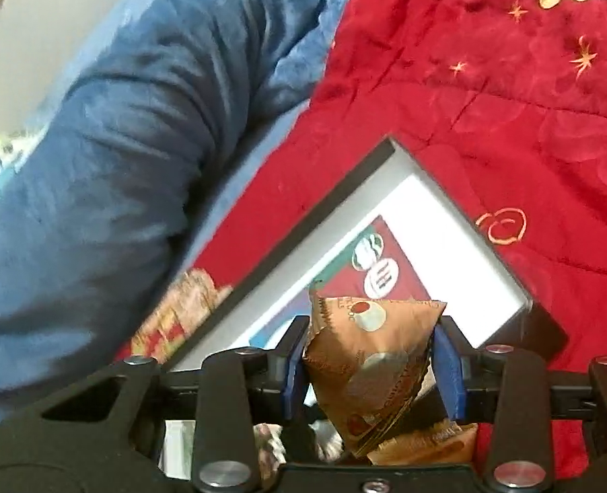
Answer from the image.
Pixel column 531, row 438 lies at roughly 6.4 centimetres from the camera.
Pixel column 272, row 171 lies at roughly 62.6 centimetres from the camera.
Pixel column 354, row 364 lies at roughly 13.0 centimetres from the camera.
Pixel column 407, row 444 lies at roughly 21.8 centimetres from the camera.
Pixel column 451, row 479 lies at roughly 5.9 centimetres from the camera.
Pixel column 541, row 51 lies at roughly 35.2 centimetres from the camera.
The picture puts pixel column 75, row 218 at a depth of 63.8 centimetres.
